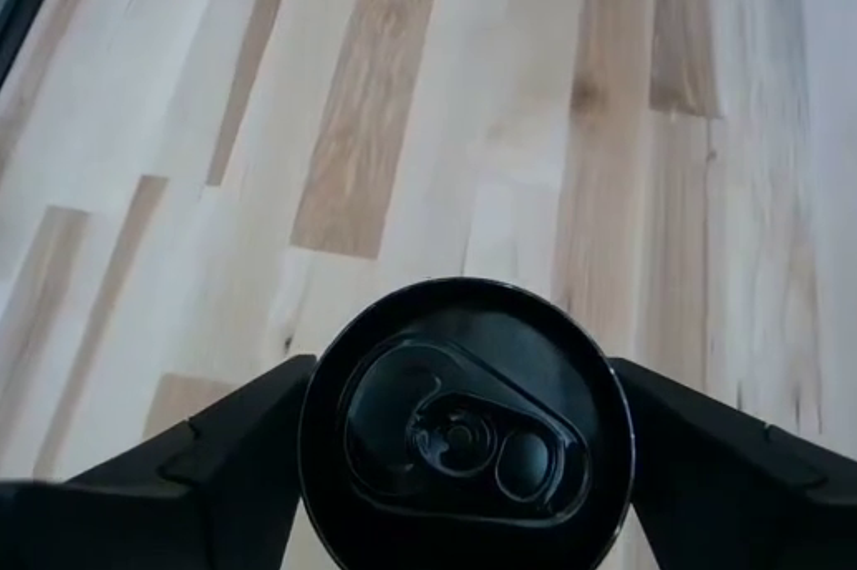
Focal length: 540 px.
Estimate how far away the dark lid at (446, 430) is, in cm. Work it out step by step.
Physical size ≈ 5.4 cm
Edge pixels: (300, 431), (630, 429)
Size in the image = √((630 - 300)² + (431 - 429)²) = 330 px
Depth = focal length × physical size / size in the image = 540 × 5.4 / 330 = 8.8 cm
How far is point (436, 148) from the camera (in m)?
0.29
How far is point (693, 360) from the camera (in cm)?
25.7
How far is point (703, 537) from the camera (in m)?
0.08
